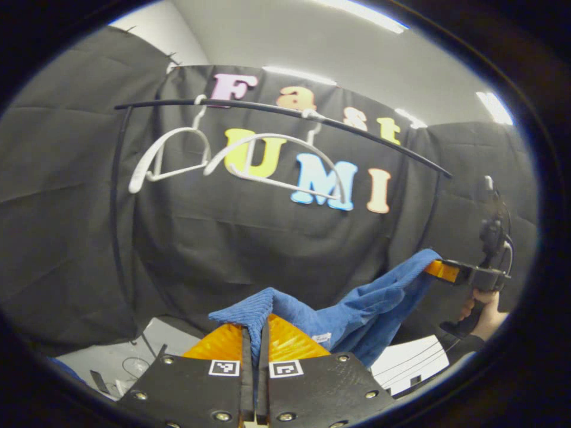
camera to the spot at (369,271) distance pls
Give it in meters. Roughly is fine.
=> It's roughly 1.05m from the lens.
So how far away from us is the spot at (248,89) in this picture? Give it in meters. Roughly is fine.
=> That's 0.91m.
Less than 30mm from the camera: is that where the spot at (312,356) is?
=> no
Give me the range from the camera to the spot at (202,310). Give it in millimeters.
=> Roughly 996mm from the viewpoint.
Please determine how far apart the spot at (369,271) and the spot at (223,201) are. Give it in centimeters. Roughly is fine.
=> Straight line: 97cm.
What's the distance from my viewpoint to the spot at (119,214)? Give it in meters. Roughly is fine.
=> It's roughly 0.67m from the lens.
